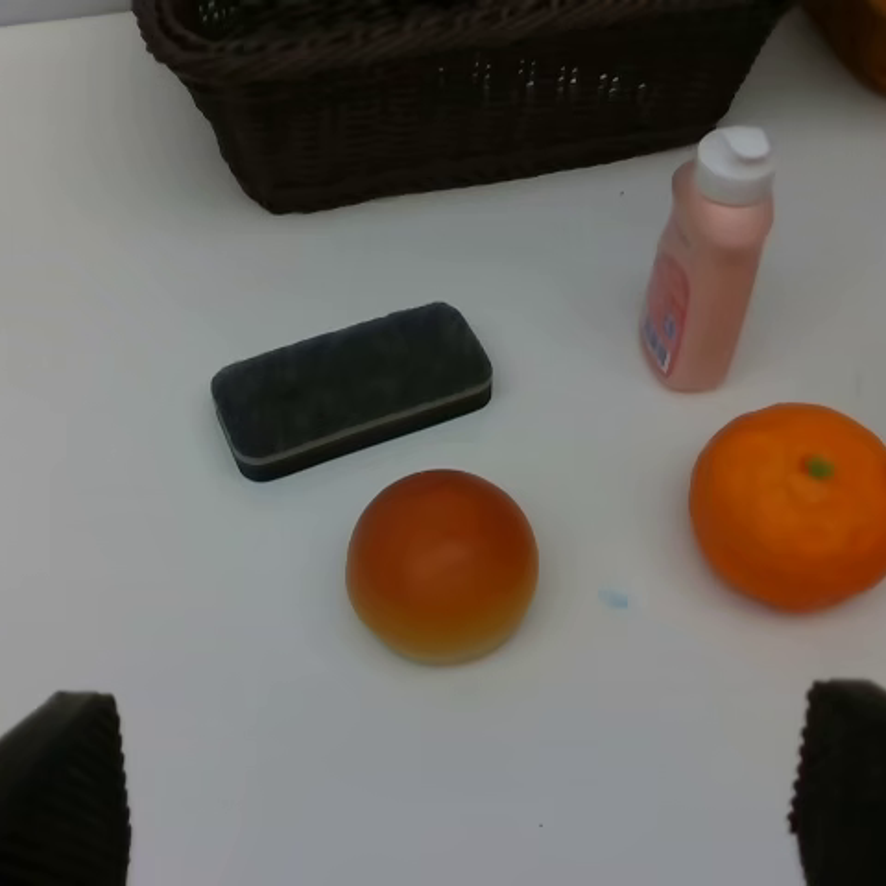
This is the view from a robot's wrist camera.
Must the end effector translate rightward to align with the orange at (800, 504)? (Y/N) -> Y
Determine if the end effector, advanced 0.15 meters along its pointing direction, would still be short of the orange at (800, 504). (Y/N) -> Y
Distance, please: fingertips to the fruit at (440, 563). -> Around 0.214 meters, I'd say.
